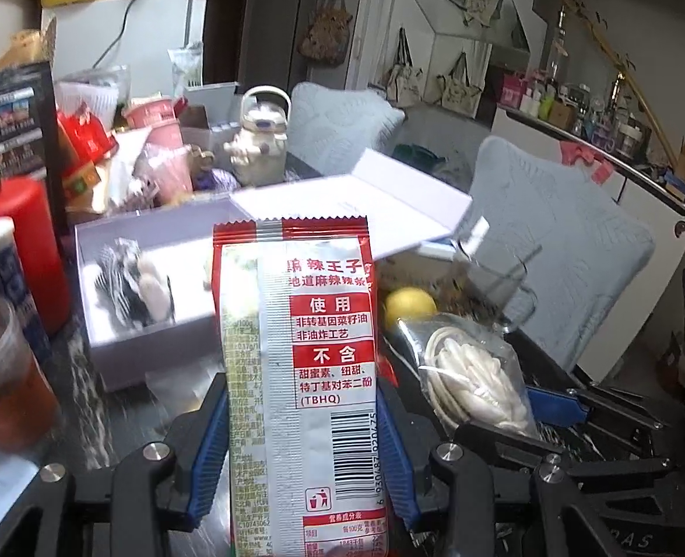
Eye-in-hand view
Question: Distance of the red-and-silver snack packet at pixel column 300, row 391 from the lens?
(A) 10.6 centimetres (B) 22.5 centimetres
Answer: (A)

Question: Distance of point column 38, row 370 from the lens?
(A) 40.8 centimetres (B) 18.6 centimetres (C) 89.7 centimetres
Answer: (B)

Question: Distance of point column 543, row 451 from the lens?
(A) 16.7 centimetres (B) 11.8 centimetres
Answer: (B)

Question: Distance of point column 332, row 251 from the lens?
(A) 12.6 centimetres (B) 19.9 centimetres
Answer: (A)

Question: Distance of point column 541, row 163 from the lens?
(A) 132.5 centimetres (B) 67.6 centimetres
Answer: (B)

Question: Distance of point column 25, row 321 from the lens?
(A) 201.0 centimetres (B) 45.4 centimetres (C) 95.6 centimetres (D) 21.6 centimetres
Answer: (D)

